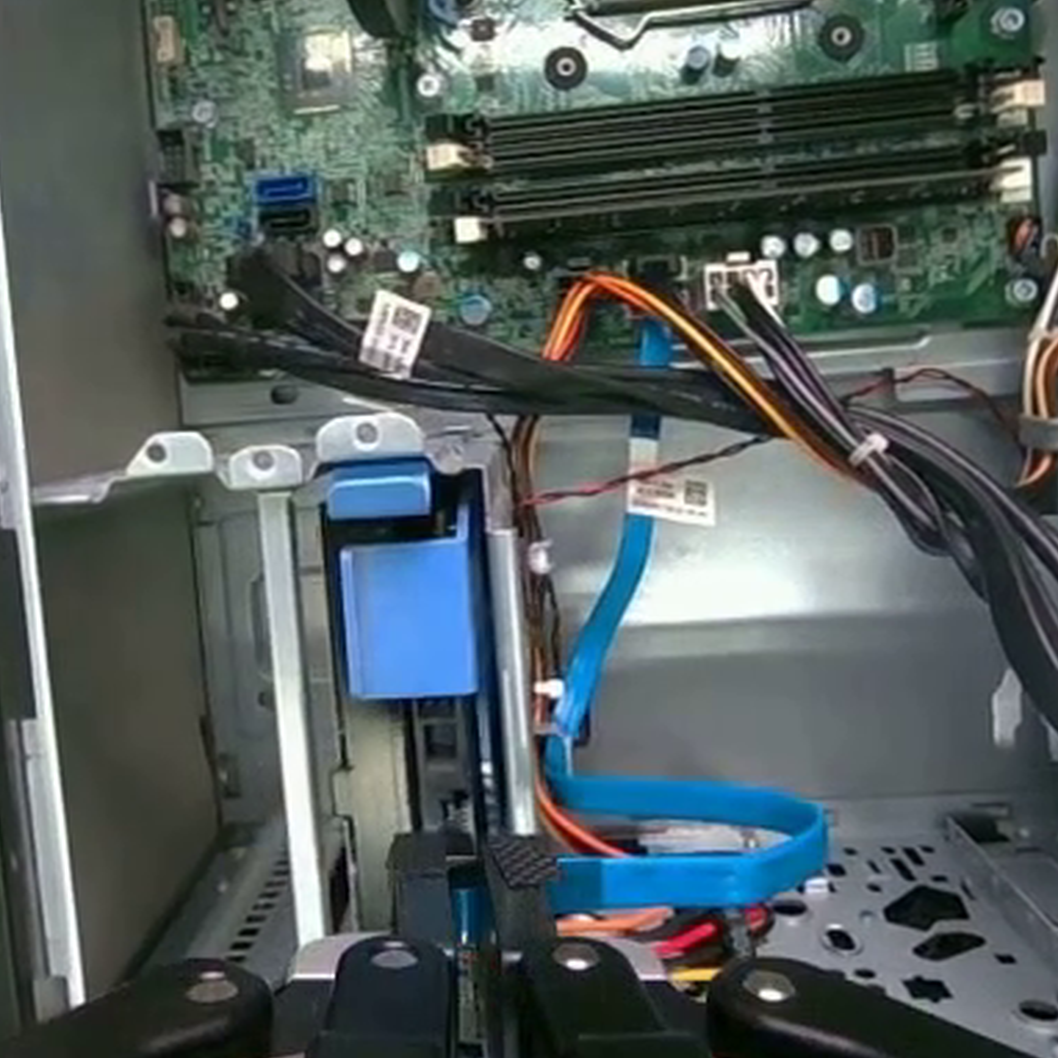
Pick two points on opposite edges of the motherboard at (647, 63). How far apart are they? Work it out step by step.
True size ≈ 24.5 cm
Edge pixels: (153, 63), (1037, 63)
Size in pixels = 1037 − 153 = 884 px
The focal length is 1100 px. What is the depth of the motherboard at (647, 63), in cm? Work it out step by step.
Distance = focal length × true size ÷ size in pixels = 1100 × 24.5 ÷ 884 = 30.5 cm
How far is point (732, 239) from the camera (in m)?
0.302
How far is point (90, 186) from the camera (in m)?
0.272
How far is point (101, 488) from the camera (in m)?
0.189
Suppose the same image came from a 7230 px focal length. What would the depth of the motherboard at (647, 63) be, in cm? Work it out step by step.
Distance = focal length × true size ÷ size in pixels = 7230 × 24.5 ÷ 884 = 200.4 cm
